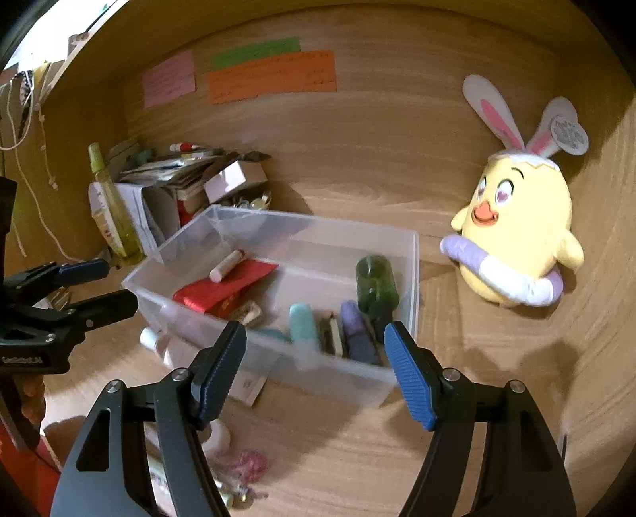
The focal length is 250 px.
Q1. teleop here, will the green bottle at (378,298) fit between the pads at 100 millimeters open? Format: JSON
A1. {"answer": true}

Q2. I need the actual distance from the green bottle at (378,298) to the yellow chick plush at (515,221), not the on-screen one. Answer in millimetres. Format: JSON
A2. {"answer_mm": 159}

